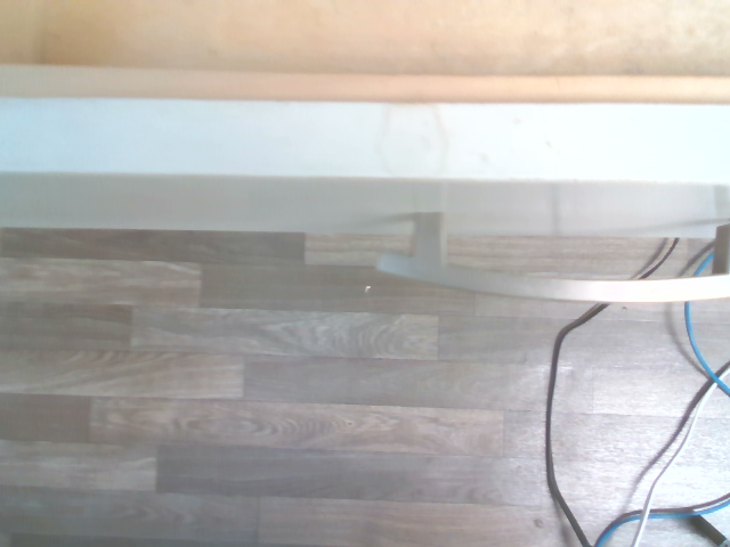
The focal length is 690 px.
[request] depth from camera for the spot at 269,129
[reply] 0.172 m
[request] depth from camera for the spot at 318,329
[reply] 1.000 m
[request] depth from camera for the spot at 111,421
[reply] 1.008 m
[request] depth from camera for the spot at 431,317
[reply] 0.993 m
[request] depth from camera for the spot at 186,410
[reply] 1.003 m
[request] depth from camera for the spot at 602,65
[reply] 0.282 m
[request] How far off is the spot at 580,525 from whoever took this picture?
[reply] 0.964 m
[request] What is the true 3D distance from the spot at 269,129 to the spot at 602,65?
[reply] 0.169 m
